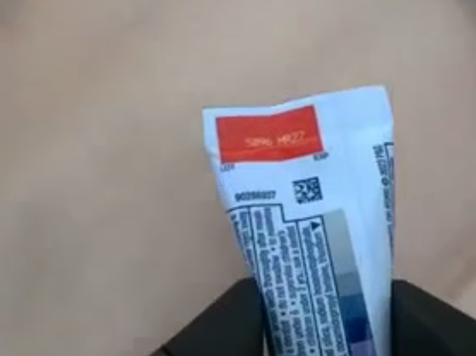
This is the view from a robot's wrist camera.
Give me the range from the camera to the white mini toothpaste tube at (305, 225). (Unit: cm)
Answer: About 9.5 centimeters
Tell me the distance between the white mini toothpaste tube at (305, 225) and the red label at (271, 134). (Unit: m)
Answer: About 0.017 meters
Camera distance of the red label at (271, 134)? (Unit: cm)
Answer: About 9.9 centimeters
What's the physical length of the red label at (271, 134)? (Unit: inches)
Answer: About 0.7 inches
